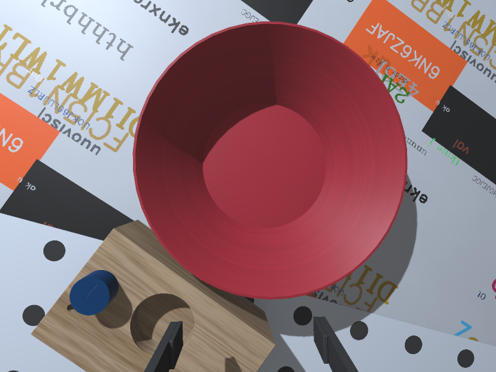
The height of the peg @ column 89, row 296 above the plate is 0.015 meters.
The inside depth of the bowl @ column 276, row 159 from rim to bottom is 0.049 meters.
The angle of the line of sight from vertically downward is 5 degrees.
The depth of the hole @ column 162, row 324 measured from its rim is 0.017 meters.
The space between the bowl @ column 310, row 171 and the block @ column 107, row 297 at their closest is 0.006 meters.
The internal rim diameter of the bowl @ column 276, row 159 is 0.193 meters.
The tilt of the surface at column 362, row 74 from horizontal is 50 degrees.
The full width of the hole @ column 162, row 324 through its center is 0.043 meters.
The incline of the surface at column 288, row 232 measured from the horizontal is 50 degrees.
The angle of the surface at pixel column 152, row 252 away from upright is 1 degree.
